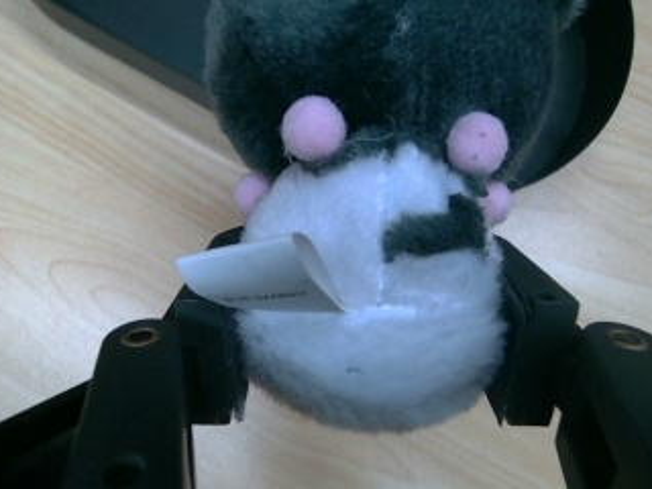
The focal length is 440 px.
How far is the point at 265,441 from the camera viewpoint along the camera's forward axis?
179mm

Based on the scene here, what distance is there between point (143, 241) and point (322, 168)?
0.15 meters

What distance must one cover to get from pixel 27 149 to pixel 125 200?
0.05 metres

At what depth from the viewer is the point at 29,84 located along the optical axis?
192 millimetres

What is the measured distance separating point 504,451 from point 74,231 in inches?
8.00

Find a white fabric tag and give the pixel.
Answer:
[259, 276]

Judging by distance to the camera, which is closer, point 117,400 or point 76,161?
point 117,400

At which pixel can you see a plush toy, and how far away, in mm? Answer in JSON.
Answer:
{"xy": [377, 235], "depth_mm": 57}

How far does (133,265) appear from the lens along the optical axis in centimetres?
18.4

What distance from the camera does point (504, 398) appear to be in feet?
0.26

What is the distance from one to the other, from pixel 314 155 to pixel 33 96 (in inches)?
7.49

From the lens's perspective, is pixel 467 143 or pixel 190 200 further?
pixel 190 200

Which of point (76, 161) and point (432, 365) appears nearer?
point (432, 365)

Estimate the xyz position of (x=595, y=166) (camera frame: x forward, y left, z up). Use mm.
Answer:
(205, -125, 36)

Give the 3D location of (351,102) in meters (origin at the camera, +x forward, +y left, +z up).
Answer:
(0.062, -0.004, 0.020)

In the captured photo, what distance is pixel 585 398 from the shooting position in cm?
6.8

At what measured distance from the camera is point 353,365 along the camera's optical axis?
0.06 m

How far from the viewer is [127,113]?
193 millimetres

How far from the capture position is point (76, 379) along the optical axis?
6.95 inches
